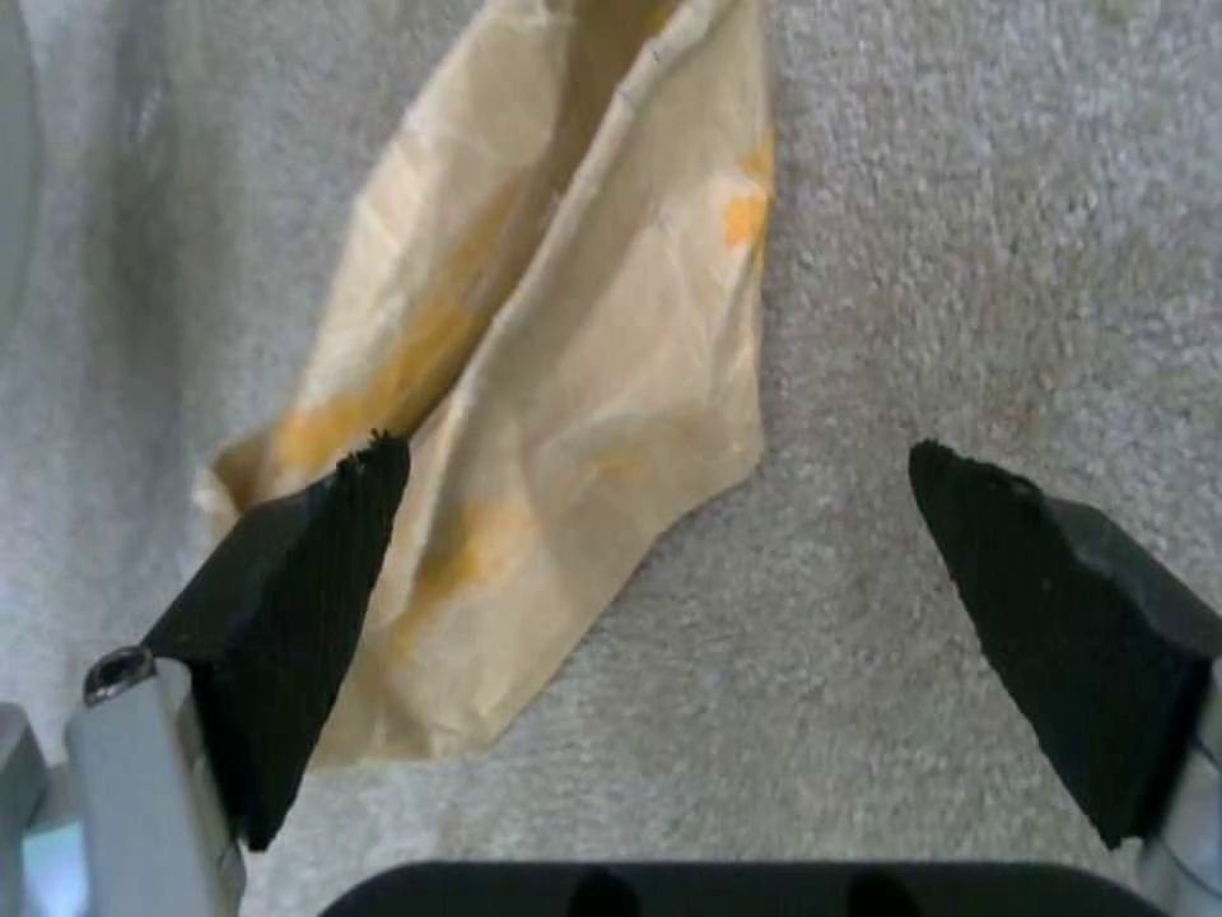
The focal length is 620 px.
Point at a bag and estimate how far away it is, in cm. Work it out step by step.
Location: (573, 371)
Endpoints: (336, 270), (723, 490)
Apparent size = √((723 − 336)² + (490 − 270)²) = 445 px
Actual size ≈ 9.8 cm
Distance from the camera = focal length × actual size ÷ apparent size = 620 × 9.8 ÷ 445 = 13.7 cm
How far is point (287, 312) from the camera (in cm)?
22.3
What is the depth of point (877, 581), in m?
0.14
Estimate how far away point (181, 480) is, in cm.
23.9
